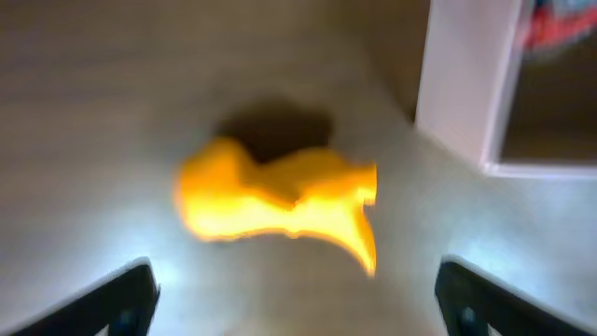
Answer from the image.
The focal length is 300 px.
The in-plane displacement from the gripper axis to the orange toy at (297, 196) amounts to 0.001 meters left and 0.026 meters down.
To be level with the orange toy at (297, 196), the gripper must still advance 0.091 meters.
